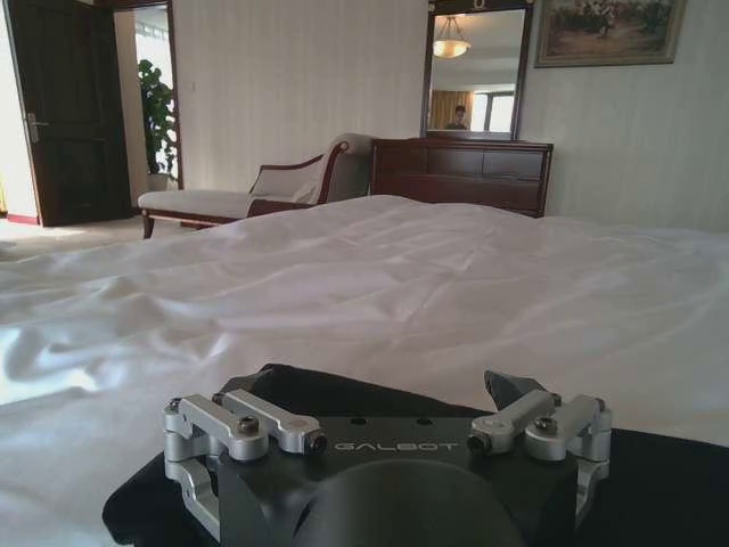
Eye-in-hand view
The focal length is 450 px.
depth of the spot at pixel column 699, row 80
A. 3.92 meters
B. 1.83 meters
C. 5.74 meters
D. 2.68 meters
D
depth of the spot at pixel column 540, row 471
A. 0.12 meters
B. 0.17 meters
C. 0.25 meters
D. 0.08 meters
A
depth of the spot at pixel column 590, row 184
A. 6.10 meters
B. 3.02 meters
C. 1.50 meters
B
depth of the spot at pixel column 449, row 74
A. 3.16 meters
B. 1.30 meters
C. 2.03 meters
A
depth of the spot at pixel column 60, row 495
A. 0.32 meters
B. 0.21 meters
B
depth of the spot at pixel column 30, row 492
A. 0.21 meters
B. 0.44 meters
A
